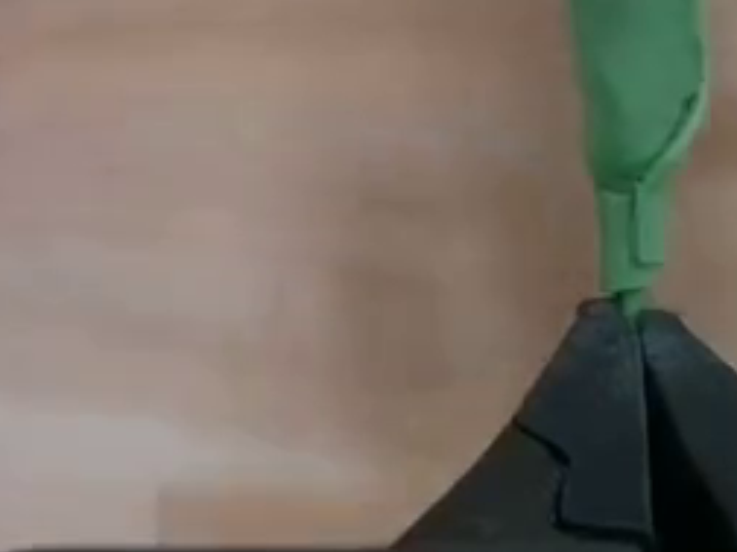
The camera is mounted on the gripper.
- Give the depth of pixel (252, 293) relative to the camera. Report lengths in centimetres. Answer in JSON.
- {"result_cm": 13.4}
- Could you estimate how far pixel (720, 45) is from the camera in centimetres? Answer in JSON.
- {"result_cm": 11.4}
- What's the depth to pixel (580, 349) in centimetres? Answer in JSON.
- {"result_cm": 9.2}
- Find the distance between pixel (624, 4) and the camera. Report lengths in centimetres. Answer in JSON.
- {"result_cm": 10.8}
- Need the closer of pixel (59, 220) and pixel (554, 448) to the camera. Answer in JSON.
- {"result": "pixel (554, 448)"}
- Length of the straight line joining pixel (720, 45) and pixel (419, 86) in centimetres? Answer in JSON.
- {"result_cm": 4.0}
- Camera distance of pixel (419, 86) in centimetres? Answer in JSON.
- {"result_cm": 12.5}
